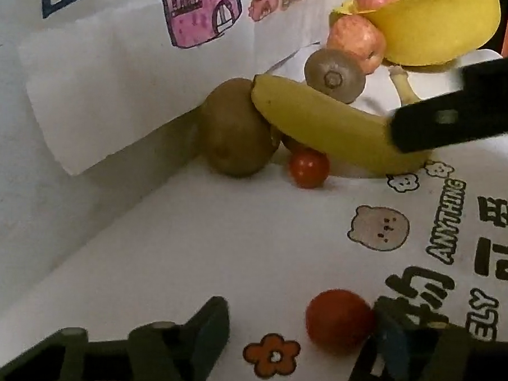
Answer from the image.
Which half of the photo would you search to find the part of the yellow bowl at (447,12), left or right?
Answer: right
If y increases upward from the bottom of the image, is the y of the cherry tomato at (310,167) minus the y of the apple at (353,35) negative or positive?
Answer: negative
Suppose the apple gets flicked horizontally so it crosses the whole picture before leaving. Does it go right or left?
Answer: left
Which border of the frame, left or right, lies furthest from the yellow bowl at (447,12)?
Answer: left
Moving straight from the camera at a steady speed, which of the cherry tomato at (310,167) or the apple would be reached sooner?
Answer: the cherry tomato
